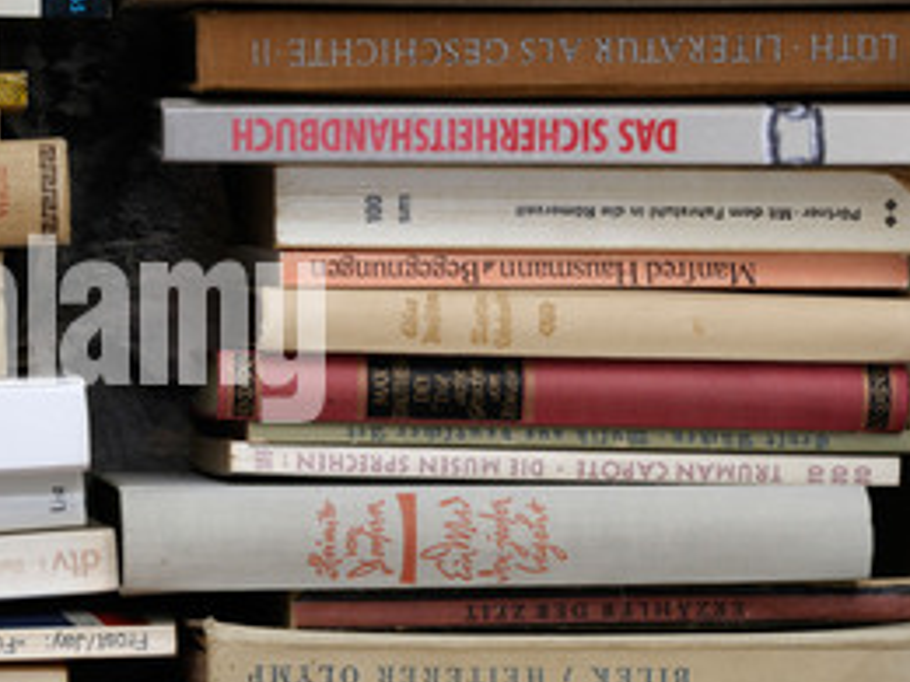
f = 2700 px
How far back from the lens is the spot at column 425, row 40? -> About 0.742 m.
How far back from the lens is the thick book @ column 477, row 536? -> About 0.736 m.
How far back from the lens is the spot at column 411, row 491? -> About 0.739 m.
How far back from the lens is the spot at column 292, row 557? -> About 0.733 m.
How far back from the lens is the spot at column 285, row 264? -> About 0.738 m.
